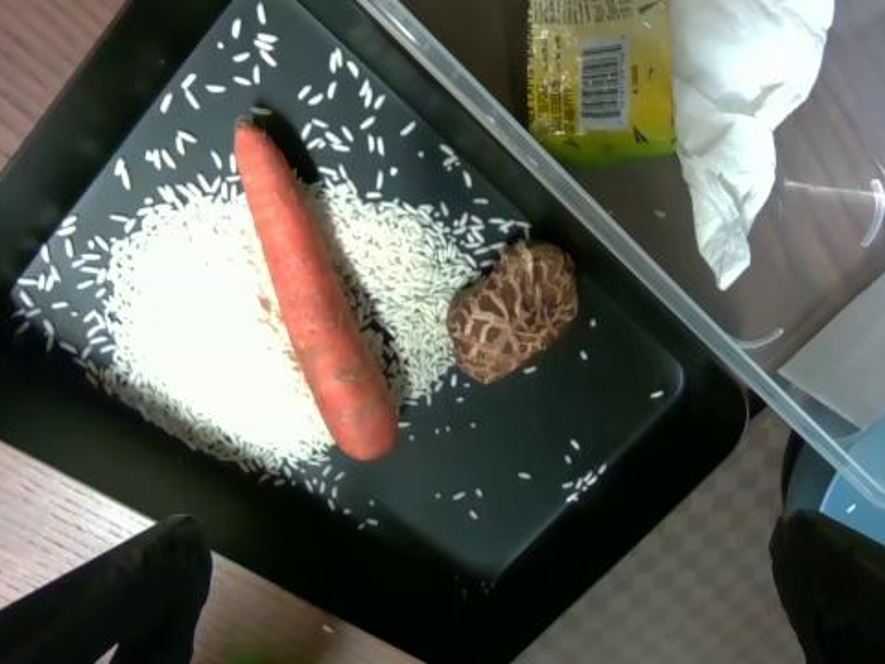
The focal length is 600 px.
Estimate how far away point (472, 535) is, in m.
0.300
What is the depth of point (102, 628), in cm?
7.1
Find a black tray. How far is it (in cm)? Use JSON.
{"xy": [454, 583], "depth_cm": 30.8}
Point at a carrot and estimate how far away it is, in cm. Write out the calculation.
Location: (343, 375)
Endpoints: (236, 132), (379, 456)
Size in pixels = √((379 − 236)² + (456 − 132)²) = 354 px
Physical size ≈ 13.2 cm
Depth = focal length × physical size / size in pixels = 600 × 13.2 / 354 = 22.4 cm
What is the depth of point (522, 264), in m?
0.237
